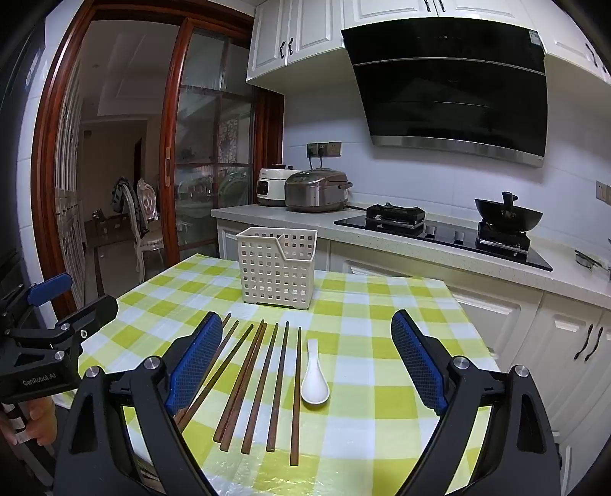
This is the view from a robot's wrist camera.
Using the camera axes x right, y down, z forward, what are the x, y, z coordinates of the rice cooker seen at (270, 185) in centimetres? (-20.9, -38.1, 129.1)
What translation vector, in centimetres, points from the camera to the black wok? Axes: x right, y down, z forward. (66.3, -11.4, 56.3)
